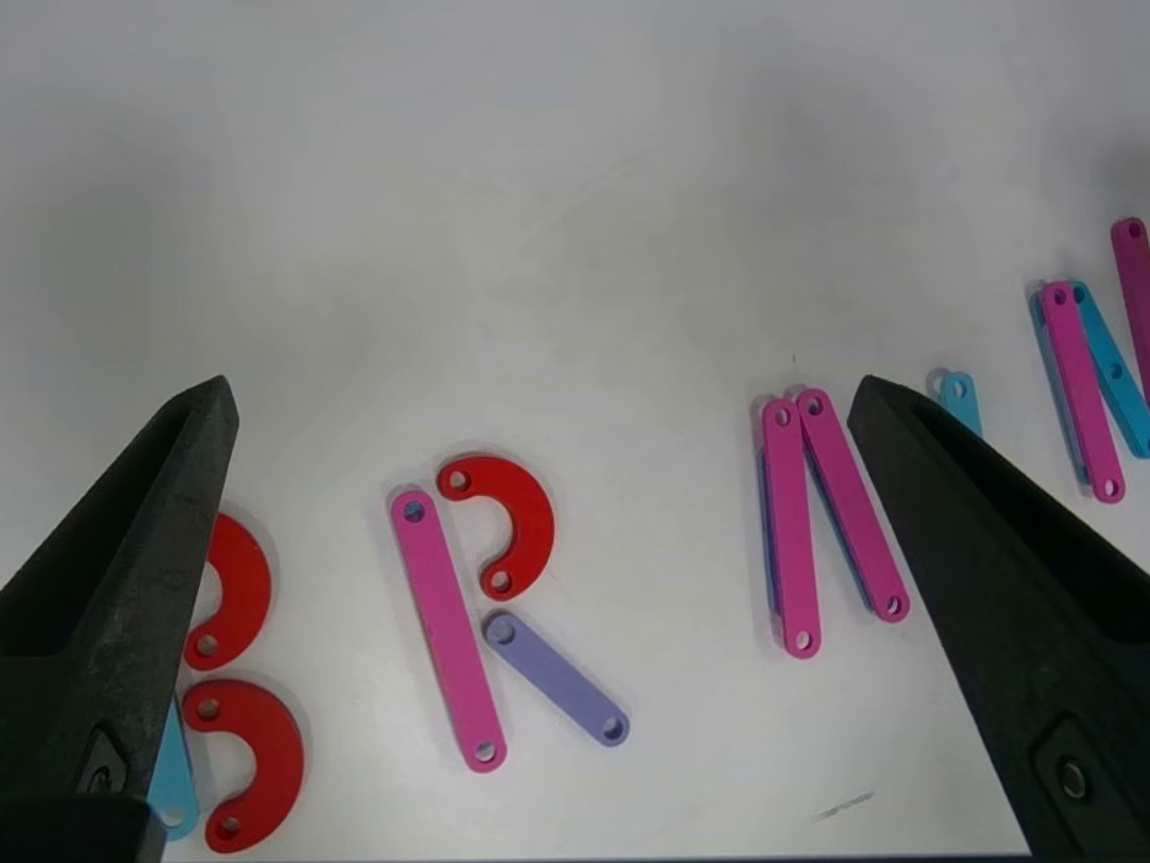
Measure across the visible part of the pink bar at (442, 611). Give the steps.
Physical size ≈ 13.2 cm
Edge pixels: (407, 492), (489, 771)
Size in the image = √((489 − 407)² + (771 − 492)²) = 291 px
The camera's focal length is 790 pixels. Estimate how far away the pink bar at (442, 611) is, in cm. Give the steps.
Depth = focal length × physical size ÷ size in the image = 790 × 13.2 ÷ 291 = 35.8 cm
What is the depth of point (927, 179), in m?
0.44
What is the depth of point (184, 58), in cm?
35.6
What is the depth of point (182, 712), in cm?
33.3
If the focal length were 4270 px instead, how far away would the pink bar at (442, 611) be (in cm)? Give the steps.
Depth = focal length × physical size ÷ size in the image = 4270 × 13.2 ÷ 291 = 193.7 cm
